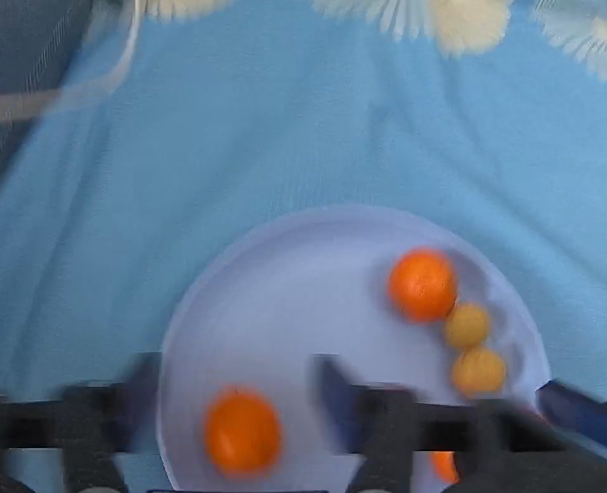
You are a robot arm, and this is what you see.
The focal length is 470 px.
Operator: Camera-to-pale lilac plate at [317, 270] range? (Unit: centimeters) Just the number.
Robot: 24.4
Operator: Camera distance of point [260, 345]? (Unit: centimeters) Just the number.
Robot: 22.1
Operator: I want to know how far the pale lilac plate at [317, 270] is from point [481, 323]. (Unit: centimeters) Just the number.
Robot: 9.1
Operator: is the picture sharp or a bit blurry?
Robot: a bit blurry
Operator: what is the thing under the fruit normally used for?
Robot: it's normally used for holding or serving food.
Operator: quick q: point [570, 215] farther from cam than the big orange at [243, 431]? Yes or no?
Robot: yes
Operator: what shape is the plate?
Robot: round, like a circle
